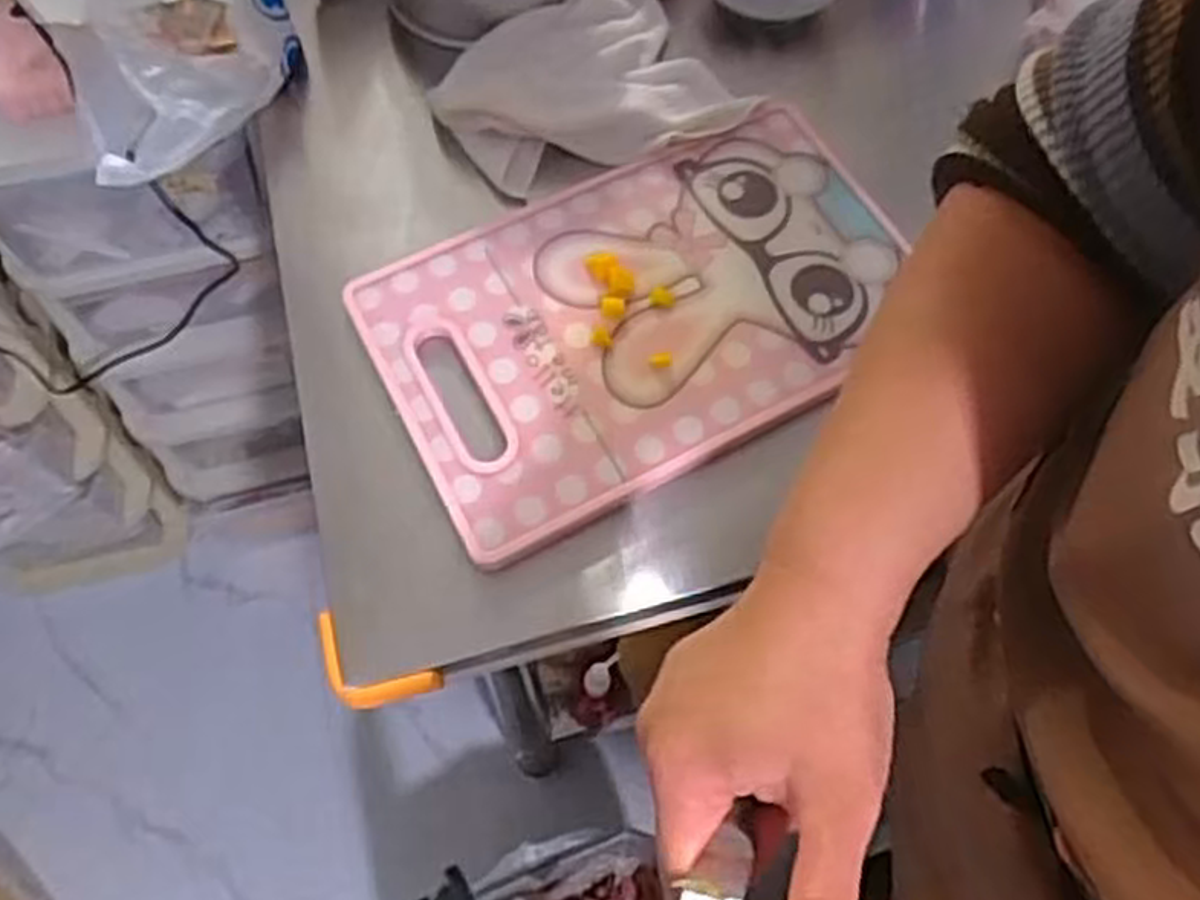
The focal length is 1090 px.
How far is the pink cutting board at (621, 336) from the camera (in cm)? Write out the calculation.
Opposite edges: (408, 437), (876, 203)
Real size ≈ 34.8 cm
Size in the image = √((876 − 408)² + (437 − 203)²) = 523 px
Distance from the camera = focal length × real size ÷ size in the image = 1090 × 34.8 ÷ 523 = 72.5 cm
